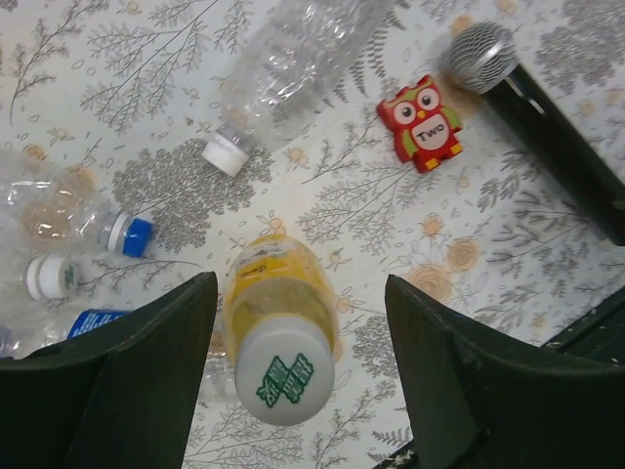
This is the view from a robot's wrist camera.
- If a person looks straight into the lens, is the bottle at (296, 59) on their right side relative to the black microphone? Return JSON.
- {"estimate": "yes"}
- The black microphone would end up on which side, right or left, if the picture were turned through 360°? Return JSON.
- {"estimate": "right"}
